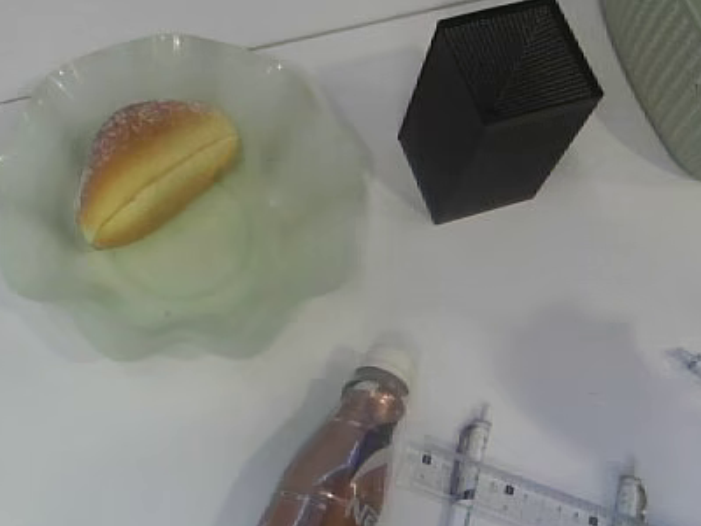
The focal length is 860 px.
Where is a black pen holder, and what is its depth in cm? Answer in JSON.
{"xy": [500, 106], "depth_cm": 47.1}
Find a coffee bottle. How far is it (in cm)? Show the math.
Pixel: (321, 502)
Opposite edges: (289, 464), (380, 510)
Size in the image = sqrt((380 - 289)^2 + (510 - 464)^2) = 102 px
True size ≈ 5.4 cm
Depth = focal length * true size / size in the image = 860 * 5.4 / 102 = 45.5 cm
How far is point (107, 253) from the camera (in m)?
0.545
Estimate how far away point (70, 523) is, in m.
0.494
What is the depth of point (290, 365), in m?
0.531
